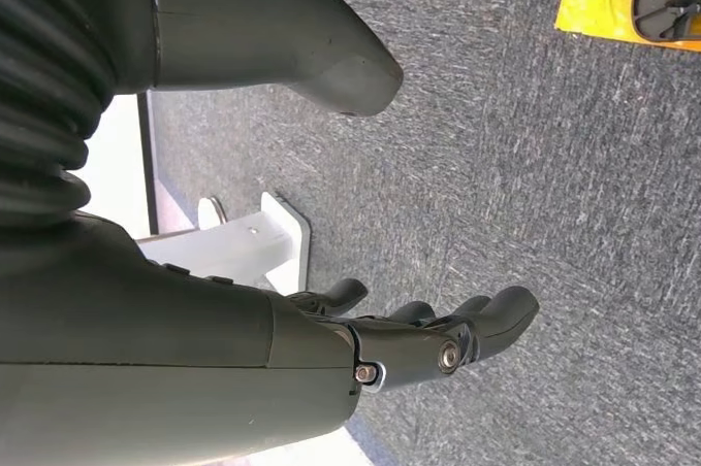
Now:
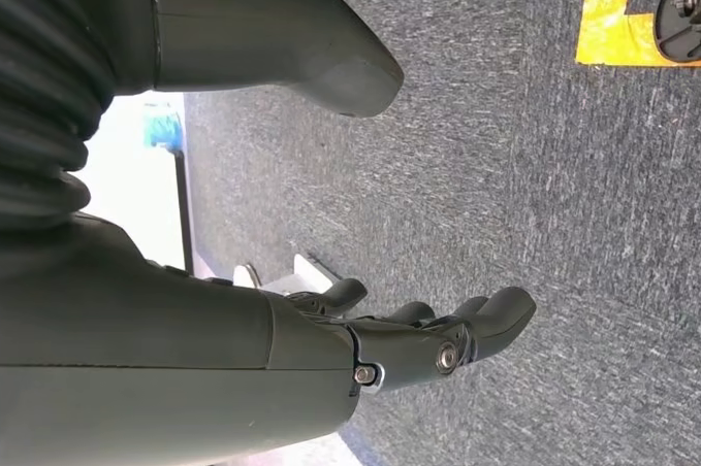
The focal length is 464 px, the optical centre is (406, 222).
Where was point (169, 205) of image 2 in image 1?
[131, 129]
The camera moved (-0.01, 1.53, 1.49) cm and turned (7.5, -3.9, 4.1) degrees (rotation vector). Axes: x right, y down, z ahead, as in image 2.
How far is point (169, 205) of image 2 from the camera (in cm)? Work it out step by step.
Same point in image 1: (131, 129)
Lens distortion: small
Without the rotation = (131, 129) rotated by (-7.5, 3.9, -4.1) degrees = (172, 211)
Parallax in y = 211 - 205 = 6 px, too small to triangulate
Depth by eye: about 164.4 cm
